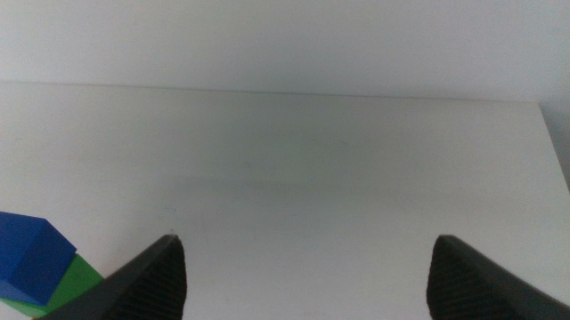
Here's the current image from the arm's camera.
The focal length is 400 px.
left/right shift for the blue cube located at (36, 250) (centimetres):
left: 18.7
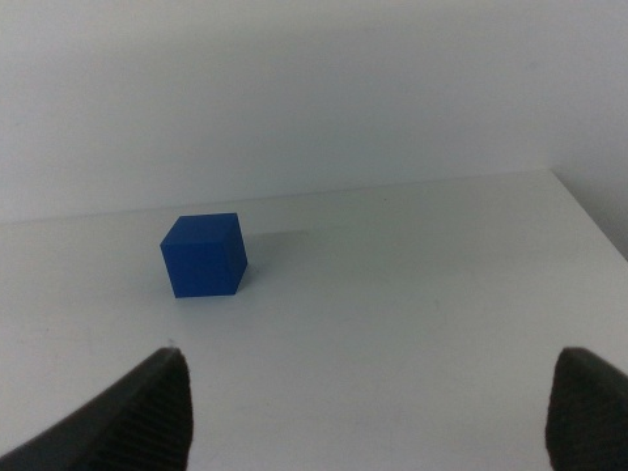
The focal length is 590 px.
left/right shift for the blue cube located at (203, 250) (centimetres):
left: 11.4
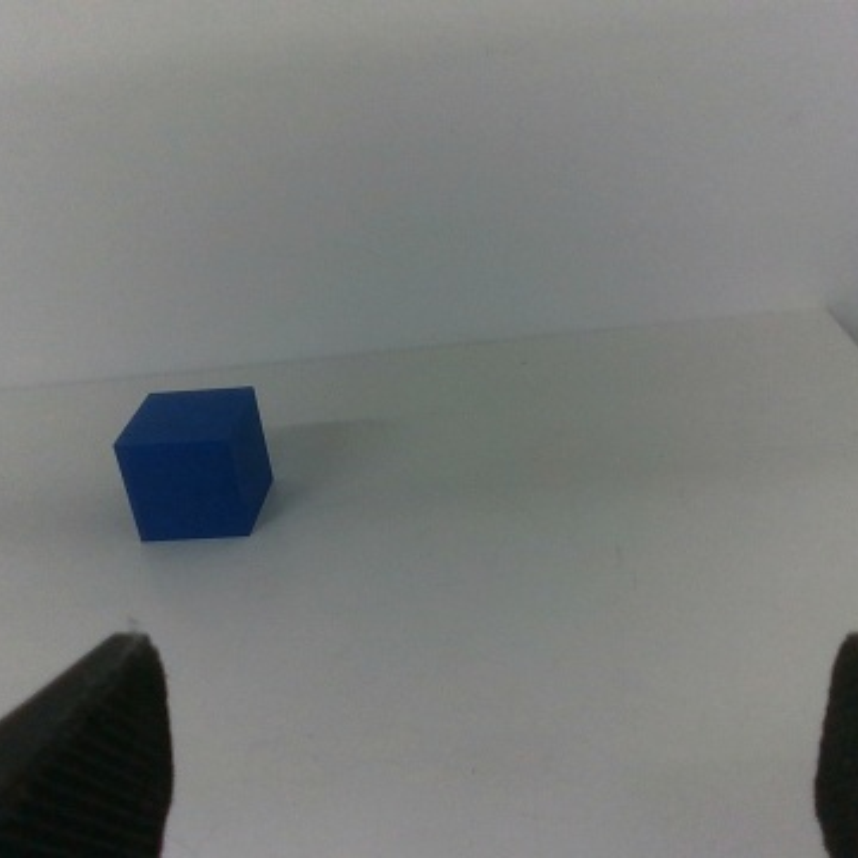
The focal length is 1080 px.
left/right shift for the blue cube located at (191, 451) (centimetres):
left: 11.4
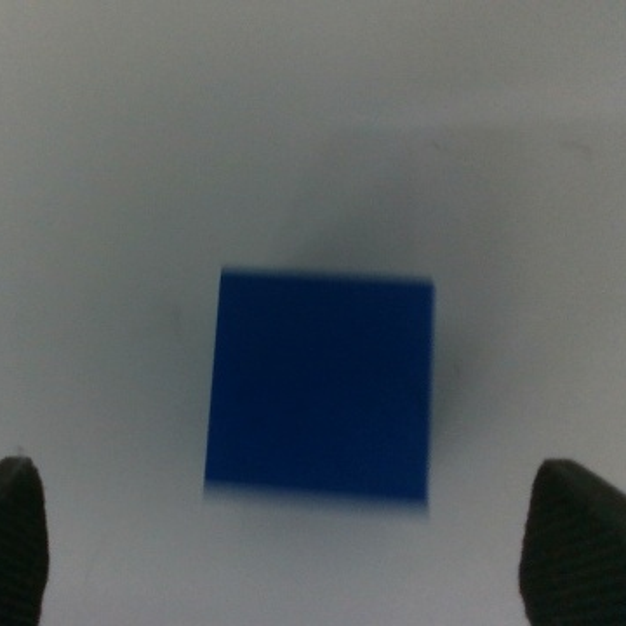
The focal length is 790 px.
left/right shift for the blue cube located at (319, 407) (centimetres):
right: 1.1
